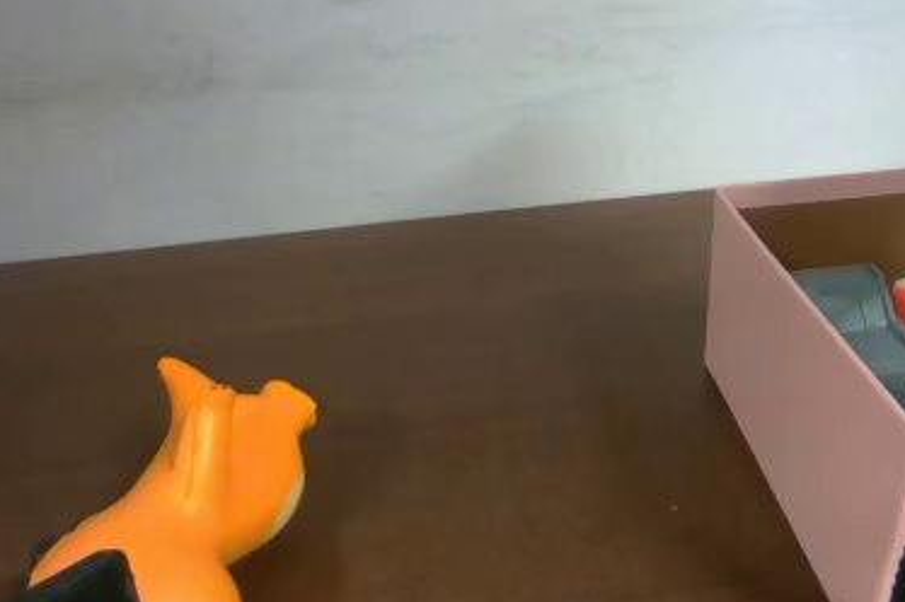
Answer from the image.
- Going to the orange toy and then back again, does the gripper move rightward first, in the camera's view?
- No
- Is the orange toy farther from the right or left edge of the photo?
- Right
